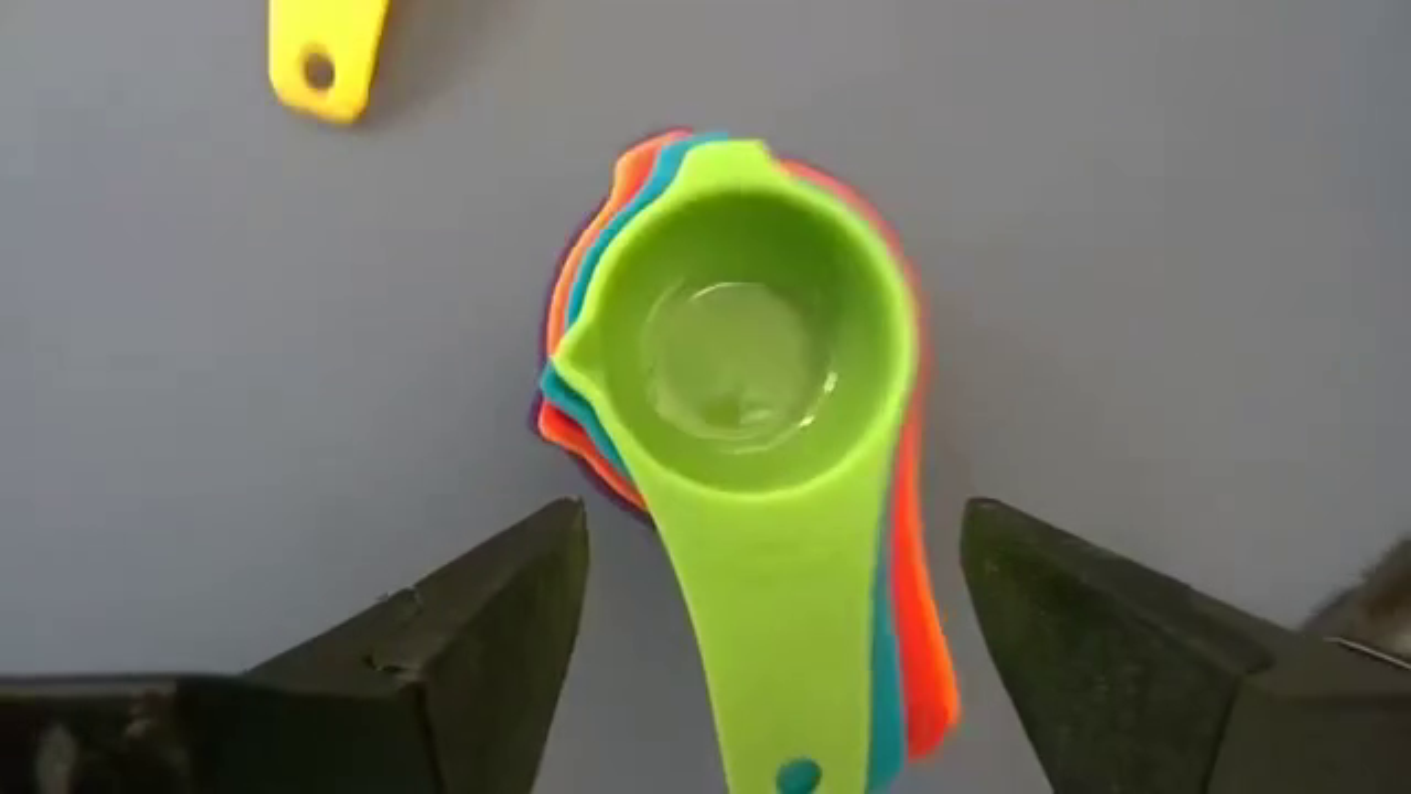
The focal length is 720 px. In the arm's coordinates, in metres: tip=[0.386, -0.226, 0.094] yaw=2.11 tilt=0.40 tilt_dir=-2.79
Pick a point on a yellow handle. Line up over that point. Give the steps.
Yellow handle: pixel (325, 31)
Spot straight below the gripper: (723, 485)
Error right in the picture ≈ -0.116 m
Error up in the picture ≈ 0.135 m
Picture right, in the arm's axes = (cos(yaw), sin(yaw)) = (cos(2.11), sin(2.11)) = (-0.513, 0.858)
Picture up, in the arm's axes = (-sin(yaw), cos(yaw)) = (-0.858, -0.513)
Move = error right × picture right + error up × picture up = -0.116 × (-0.513, 0.858) + 0.135 × (-0.858, -0.513) = (-0.056, -0.169) m
Goal = tip + move = (0.386, -0.226) + (-0.056, -0.169) = (0.330, -0.395) m
Length of the move = √((-0.056)² + (-0.169)²) = 0.178 m
Already lined up (within 0.02 m)? 0.178 ≥ 0.02, so no
